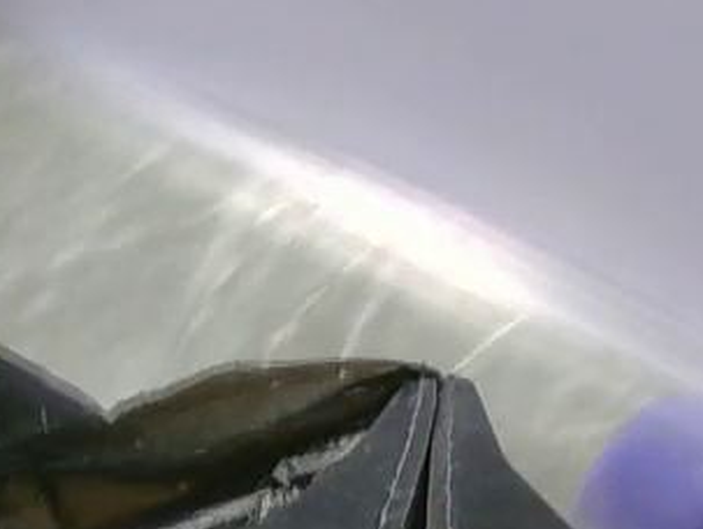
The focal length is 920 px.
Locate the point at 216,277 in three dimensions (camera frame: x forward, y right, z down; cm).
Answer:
(62.4, -8.7, 0.9)

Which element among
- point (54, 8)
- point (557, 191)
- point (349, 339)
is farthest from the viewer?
point (54, 8)

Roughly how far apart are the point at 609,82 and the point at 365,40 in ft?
0.524

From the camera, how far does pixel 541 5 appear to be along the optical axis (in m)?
0.435

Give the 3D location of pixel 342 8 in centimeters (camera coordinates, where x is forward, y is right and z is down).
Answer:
(53.4, -0.4, -14.8)

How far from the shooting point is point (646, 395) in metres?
0.557

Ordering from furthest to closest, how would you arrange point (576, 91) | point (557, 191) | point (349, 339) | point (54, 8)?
point (54, 8), point (349, 339), point (557, 191), point (576, 91)

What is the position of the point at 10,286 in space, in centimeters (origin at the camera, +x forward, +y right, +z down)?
(63.1, -22.1, 1.5)

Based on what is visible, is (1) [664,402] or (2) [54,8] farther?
(2) [54,8]

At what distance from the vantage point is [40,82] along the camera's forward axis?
721mm

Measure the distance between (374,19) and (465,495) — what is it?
1.521 ft

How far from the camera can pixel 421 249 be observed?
0.623 meters

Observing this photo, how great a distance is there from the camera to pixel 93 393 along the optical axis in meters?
0.586

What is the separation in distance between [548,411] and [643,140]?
185 mm

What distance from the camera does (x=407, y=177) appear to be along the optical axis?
25.14 inches

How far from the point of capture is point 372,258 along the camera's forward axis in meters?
0.622

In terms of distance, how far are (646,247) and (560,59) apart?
14.3 centimetres

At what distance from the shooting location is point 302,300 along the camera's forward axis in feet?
2.000

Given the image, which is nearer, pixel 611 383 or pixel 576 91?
pixel 576 91

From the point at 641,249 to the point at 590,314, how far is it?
67 millimetres

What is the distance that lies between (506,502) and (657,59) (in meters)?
0.370

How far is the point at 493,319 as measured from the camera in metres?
0.593
